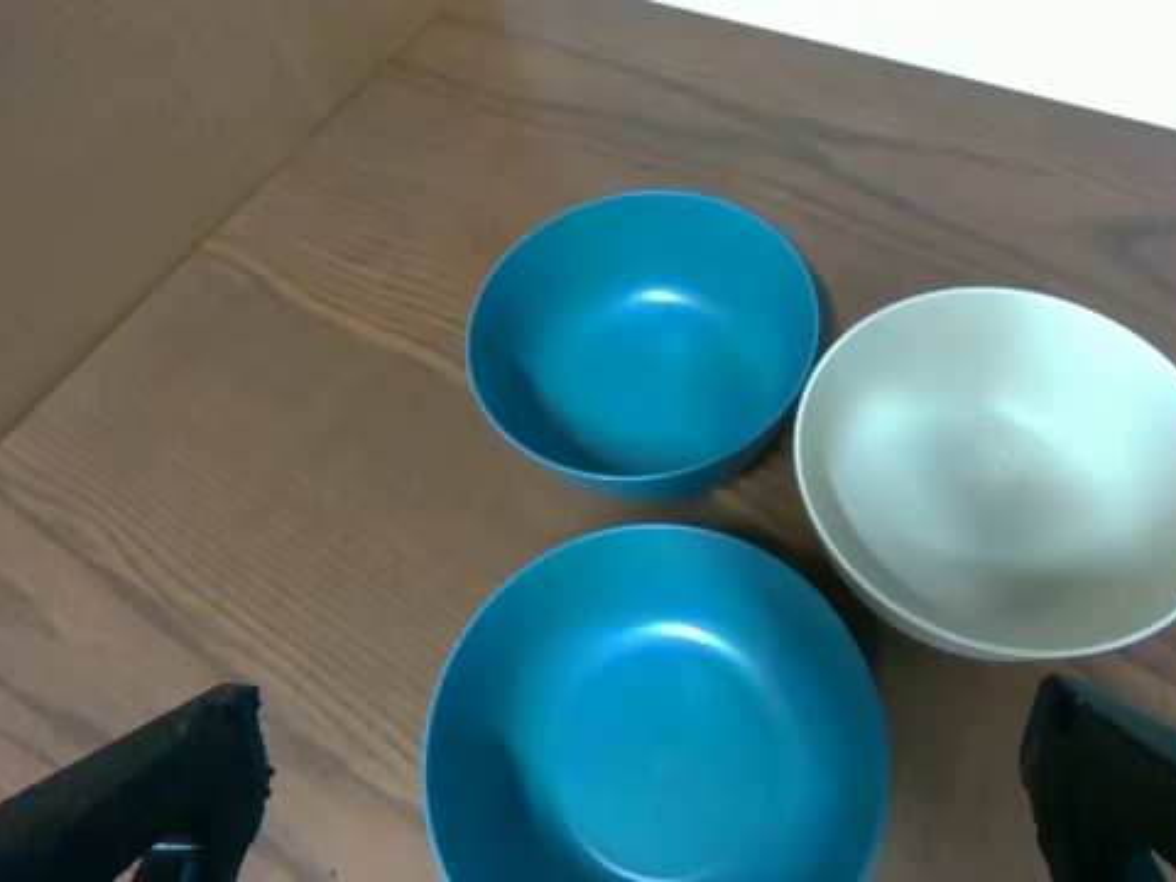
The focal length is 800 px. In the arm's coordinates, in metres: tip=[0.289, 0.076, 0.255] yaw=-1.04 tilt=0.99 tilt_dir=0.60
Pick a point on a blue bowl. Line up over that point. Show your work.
Blue bowl: pixel (657, 746)
Where the gripper would land: (687, 852)
Gap right in the image ≈ -0.012 m
Gap up in the image ≈ 0.042 m
Image right, in the arm's axes = (cos(yaw), sin(yaw)) = (cos(-1.04), sin(-1.04)) = (0.506, -0.862)
Image up, in the arm's axes = (-sin(yaw), cos(yaw)) = (0.862, 0.506)
Move = gap right × image right + gap up × image up = -0.012 × (0.506, -0.862) + 0.042 × (0.862, 0.506) = (0.030, 0.032) m
Goal = tip + move = (0.289, 0.076) + (0.030, 0.032) = (0.319, 0.108) m
Length of the move = √(0.030² + 0.032²) = 0.044 m
Lined up already (within 0.02 m)? 0.044 ≥ 0.02, so no
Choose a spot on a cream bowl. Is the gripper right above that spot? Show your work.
Cream bowl: pixel (1017, 456)
Where the gripper would land: (687, 852)
Gap right in the image ≈ 0.165 m
Gap up in the image ≈ 0.172 m
Image right, in the arm's axes = (cos(yaw), sin(yaw)) = (cos(-1.04), sin(-1.04)) = (0.506, -0.862)
Image up, in the arm's axes = (-sin(yaw), cos(yaw)) = (0.862, 0.506)
Move = gap right × image right + gap up × image up = 0.165 × (0.506, -0.862) + 0.172 × (0.862, 0.506) = (0.232, -0.055) m
Goal = tip + move = (0.289, 0.076) + (0.232, -0.055) = (0.521, 0.021) m
Length of the move = √(0.232² + (-0.055)²) = 0.238 m
Lined up (within 0.02 m)? 0.238 ≥ 0.02, so no
